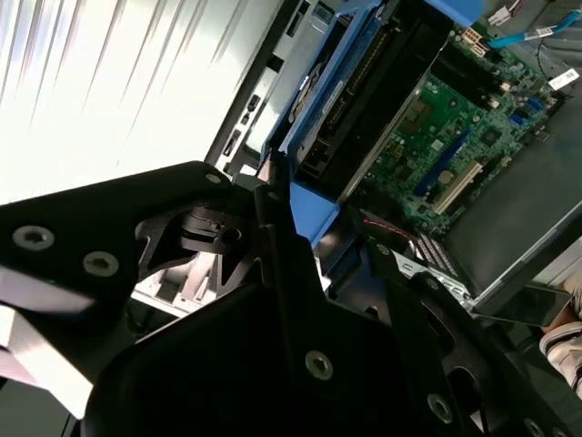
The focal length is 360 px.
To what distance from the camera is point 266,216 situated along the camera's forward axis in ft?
0.333

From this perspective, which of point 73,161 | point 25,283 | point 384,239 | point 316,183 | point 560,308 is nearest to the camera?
point 25,283

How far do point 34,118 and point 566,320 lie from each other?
1016 millimetres

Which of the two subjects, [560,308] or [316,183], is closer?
[316,183]

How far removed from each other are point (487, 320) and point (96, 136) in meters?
0.701

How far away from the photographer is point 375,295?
0.335 ft

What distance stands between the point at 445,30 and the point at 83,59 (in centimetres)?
45.5

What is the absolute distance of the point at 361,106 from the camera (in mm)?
132

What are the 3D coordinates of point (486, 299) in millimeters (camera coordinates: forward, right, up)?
(399, 221, -92)

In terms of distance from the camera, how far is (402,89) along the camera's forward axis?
0.129 m

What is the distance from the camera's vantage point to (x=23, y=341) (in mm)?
65

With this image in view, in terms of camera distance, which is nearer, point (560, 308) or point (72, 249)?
point (72, 249)

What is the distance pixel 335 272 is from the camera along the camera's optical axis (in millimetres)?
130

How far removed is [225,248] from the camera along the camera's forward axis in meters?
0.109

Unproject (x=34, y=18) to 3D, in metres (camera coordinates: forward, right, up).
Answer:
(0.413, -0.296, 0.229)

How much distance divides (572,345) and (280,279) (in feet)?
2.972

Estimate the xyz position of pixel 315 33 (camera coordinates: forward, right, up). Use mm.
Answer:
(282, 20, 144)

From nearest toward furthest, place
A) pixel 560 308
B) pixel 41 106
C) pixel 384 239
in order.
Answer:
pixel 384 239 → pixel 41 106 → pixel 560 308

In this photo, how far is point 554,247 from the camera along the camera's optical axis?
0.365m

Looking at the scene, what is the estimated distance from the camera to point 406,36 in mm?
124

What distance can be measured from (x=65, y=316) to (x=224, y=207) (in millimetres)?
51

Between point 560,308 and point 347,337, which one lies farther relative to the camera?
point 560,308
